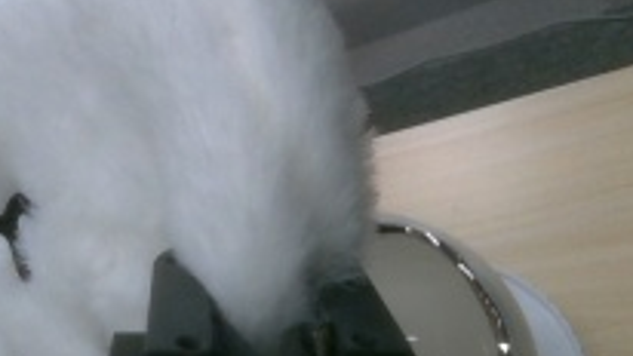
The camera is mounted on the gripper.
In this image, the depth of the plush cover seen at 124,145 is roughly 11 cm.
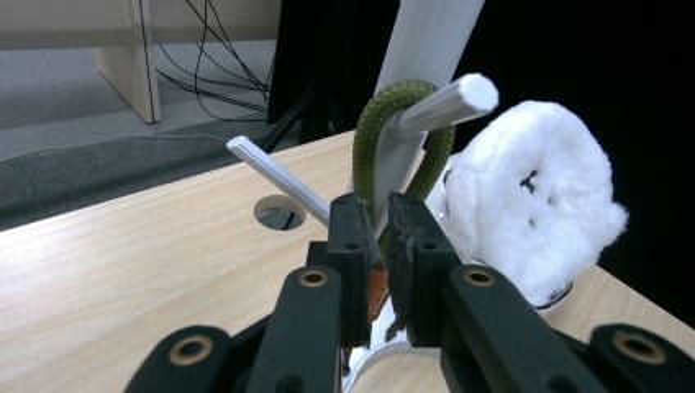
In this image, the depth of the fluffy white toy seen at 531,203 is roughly 24 cm.
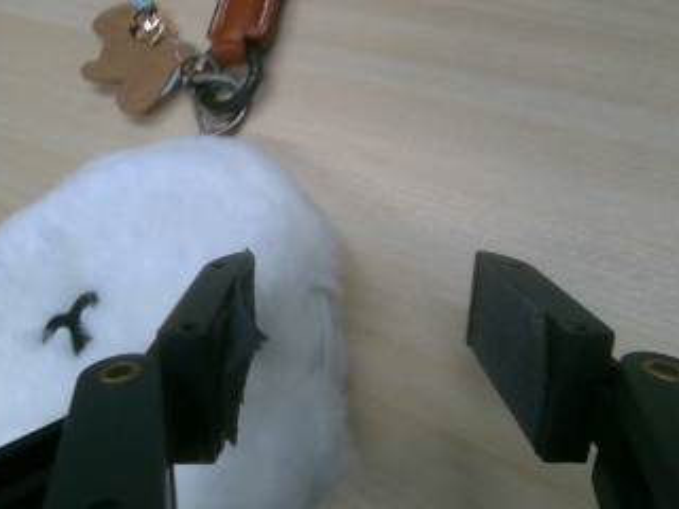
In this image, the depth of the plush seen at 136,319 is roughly 14 cm.
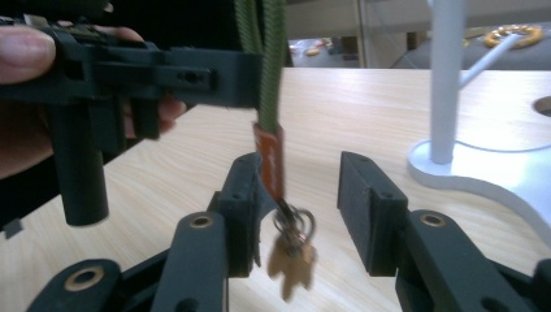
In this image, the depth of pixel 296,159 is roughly 34 cm.
